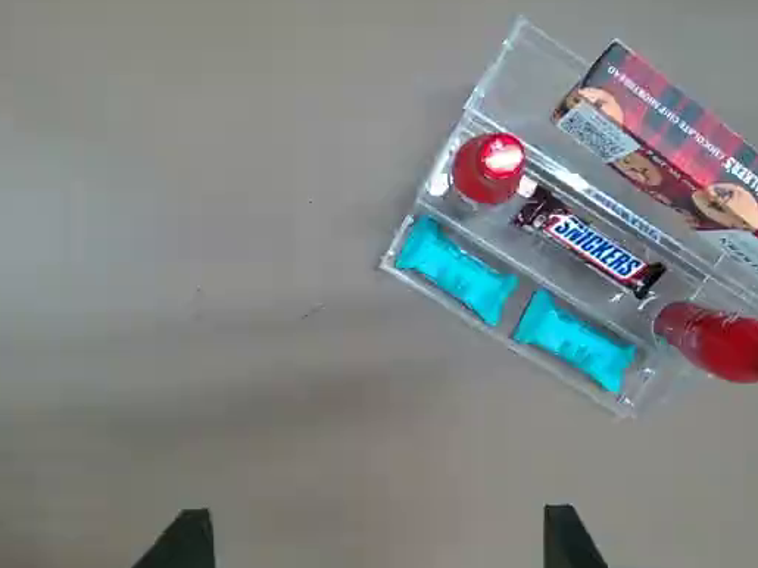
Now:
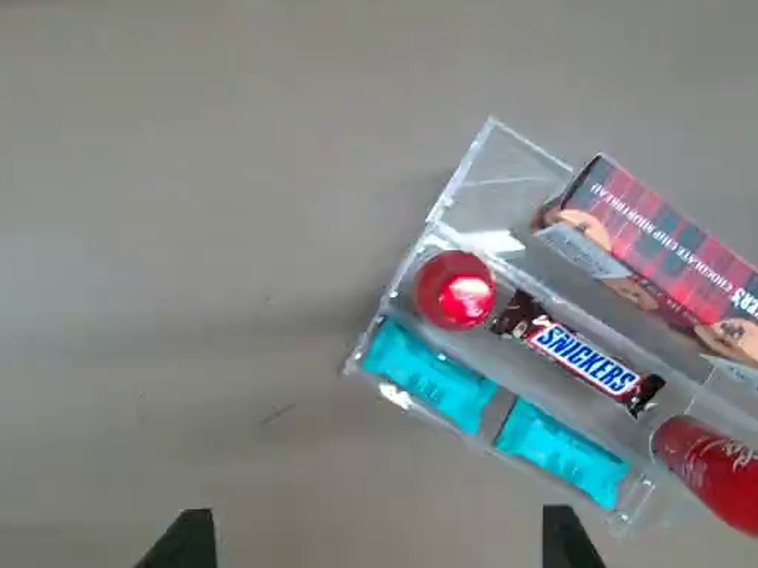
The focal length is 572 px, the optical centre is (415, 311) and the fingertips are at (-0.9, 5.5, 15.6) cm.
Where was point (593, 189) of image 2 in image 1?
[610, 69]
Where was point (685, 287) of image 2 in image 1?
[685, 156]
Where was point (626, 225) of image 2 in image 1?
[636, 102]
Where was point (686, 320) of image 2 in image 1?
[685, 187]
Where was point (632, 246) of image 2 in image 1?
[641, 120]
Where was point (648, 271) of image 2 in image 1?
[654, 141]
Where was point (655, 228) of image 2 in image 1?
[661, 105]
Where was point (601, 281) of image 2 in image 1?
[613, 164]
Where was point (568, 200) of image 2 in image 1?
[588, 80]
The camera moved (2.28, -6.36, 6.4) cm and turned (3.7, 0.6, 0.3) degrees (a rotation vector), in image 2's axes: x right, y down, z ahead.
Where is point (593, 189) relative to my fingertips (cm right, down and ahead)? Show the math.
Match in image 1: (610, 69)
Lens distortion: small
Corrected for the turn = (610, 69) rotated by (-3.7, -0.6, -0.3) degrees = (597, 111)
Parallax in y = 111 - 189 = -78 px
Pixels from centre = 111 - 311 = -200 px
Depth = (focal length * move down - pixels from centre * move ahead) / parallax = (572 * (-6.36) - (-200) * 6.4) / (-78) = (-3637.92 - (-1280)) / (-78) = -2357.92 / (-78) = 30.2 cm
Right of the camera = (x - centre x) * depth / focal length = (593 - 415) * 30.2 / 572 = 9.4 cm
Down from the camera = (y - centre y) * depth / focal length = (189 - 311) * 30.2 / 572 = -6.4 cm
From the fingertips = (right, down, depth) - fingertips = (9.4, -6.4, 30.2) - (-0.9, 5.5, 15.6) = (10.3, -11.9, 14.6) cm
Is that point where the fingertips would close? no
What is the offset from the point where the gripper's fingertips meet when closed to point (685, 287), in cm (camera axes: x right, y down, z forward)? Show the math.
Match in image 1: (685, 156)
Lens distortion: small
Corrected for the turn = (685, 156) rotated by (-3.7, -0.6, -0.3) degrees = (673, 194)
Parallax in y = 194 - 287 = -93 px
Pixels from centre = 194 - 311 = -117 px
Depth = (focal length * move down - pixels from centre * move ahead) / parallax = (572 * (-6.36) - (-117) * 6.4) / (-93) = (-3637.92 - (-748.8)) / (-93) = -2889.12 / (-93) = 31.1 cm
Right of the camera = (x - centre x) * depth / focal length = (685 - 415) * 31.1 / 572 = 14.7 cm
Down from the camera = (y - centre y) * depth / focal length = (287 - 311) * 31.1 / 572 = -1.3 cm
From the fingertips = (right, down, depth) - fingertips = (14.7, -1.3, 31.1) - (-0.9, 5.5, 15.6) = (15.6, -6.8, 15.5) cm
Is that point where the fingertips would close? no
